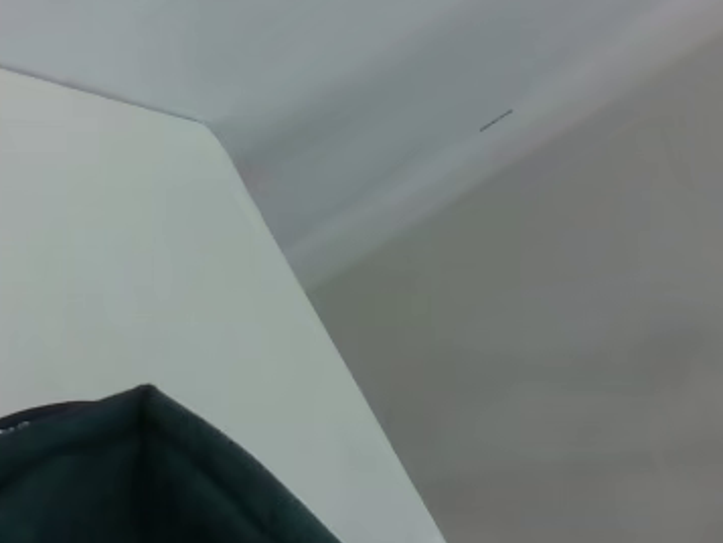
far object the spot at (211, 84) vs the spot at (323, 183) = the spot at (323, 183)
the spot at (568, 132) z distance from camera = 1501 millimetres
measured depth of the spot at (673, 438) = 1541 millimetres
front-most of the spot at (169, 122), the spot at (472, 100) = the spot at (169, 122)
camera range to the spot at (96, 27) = 668 millimetres
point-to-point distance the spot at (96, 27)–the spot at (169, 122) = 173 millimetres
